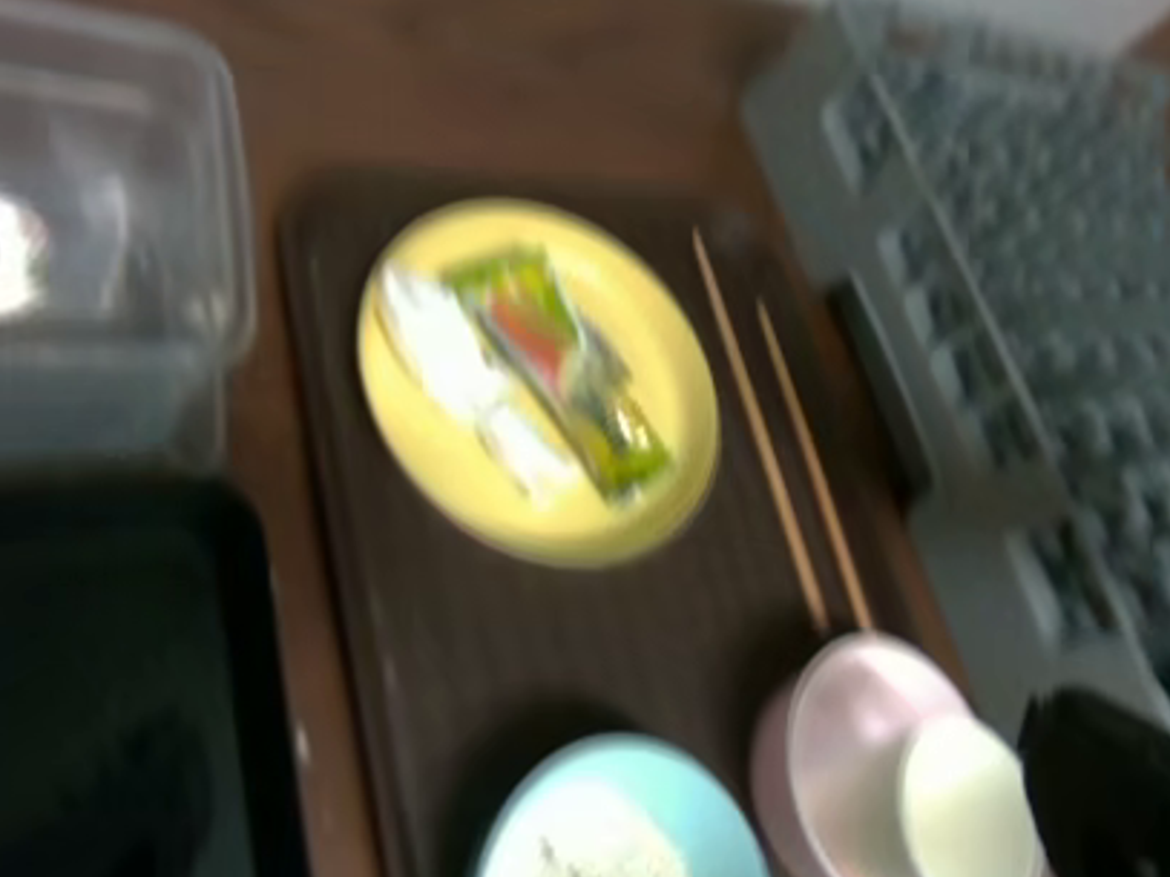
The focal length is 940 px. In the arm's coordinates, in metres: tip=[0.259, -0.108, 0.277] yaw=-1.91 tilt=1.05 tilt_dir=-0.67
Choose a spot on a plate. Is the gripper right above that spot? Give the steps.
Plate: pixel (564, 533)
Spot straight below the gripper: (182, 864)
Error right in the image ≈ 0.134 m
Error up in the image ≈ 0.143 m
Image right, in the arm's axes = (cos(yaw), sin(yaw)) = (cos(-1.91), sin(-1.91)) = (-0.333, -0.943)
Image up, in the arm's axes = (-sin(yaw), cos(yaw)) = (0.943, -0.333)
Move = error right × image right + error up × image up = 0.134 × (-0.333, -0.943) + 0.143 × (0.943, -0.333) = (0.090, -0.174) m
Target = tip + move = (0.259, -0.108) + (0.090, -0.174) = (0.349, -0.282) m
Distance to move = √(0.090² + (-0.174)²) = 0.196 m
Lined up (within 0.02 m)? 0.196 ≥ 0.02, so no
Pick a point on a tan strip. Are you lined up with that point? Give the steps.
Tan strip: pixel (737, 366)
Spot straight below the gripper: (182, 864)
Error right in the image ≈ 0.238 m
Error up in the image ≈ 0.264 m
Image right, in the arm's axes = (cos(yaw), sin(yaw)) = (cos(-1.91), sin(-1.91)) = (-0.333, -0.943)
Image up, in the arm's axes = (-sin(yaw), cos(yaw)) = (0.943, -0.333)
Move = error right × image right + error up × image up = 0.238 × (-0.333, -0.943) + 0.264 × (0.943, -0.333) = (0.170, -0.312) m
Target = tip + move = (0.259, -0.108) + (0.170, -0.312) = (0.429, -0.420) m
Distance to move = √(0.170² + (-0.312)²) = 0.355 m
Lined up (within 0.02 m)? 0.355 ≥ 0.02, so no
